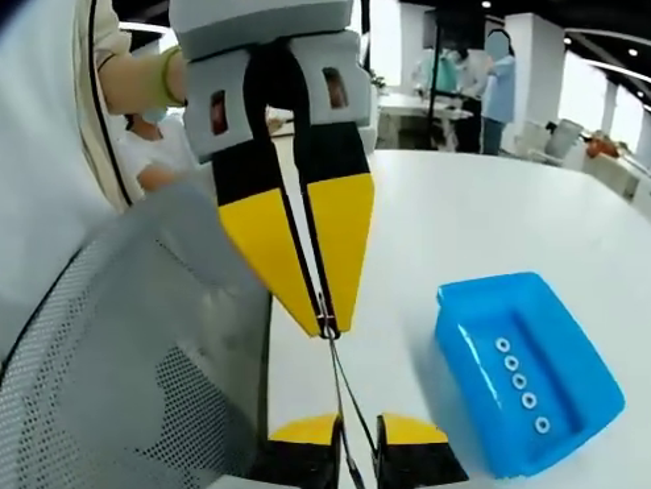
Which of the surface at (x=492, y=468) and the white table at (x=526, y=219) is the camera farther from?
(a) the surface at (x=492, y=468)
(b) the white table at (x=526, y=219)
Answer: b
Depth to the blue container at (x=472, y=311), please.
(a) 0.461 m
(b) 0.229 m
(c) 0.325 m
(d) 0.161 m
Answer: b
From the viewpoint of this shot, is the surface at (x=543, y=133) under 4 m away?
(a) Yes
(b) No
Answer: a
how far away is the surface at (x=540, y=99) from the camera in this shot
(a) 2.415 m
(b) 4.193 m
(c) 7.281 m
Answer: a
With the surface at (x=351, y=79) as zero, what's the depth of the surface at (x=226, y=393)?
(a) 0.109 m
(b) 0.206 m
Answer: a
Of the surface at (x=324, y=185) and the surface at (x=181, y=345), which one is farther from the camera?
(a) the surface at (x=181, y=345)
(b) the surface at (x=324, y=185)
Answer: a
